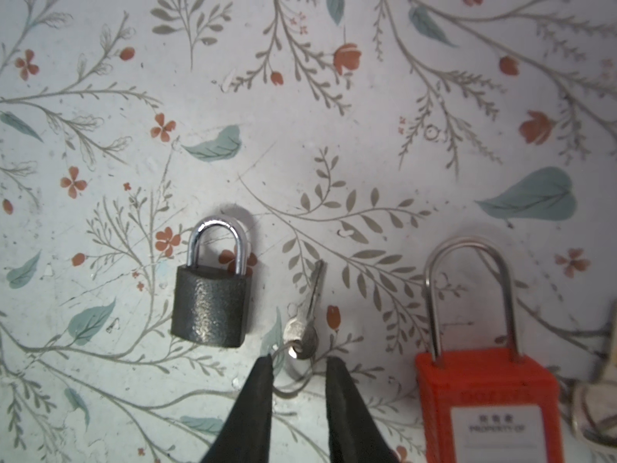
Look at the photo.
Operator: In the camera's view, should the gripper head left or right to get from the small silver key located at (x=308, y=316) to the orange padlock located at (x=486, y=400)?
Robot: right
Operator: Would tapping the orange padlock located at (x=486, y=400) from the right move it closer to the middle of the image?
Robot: yes
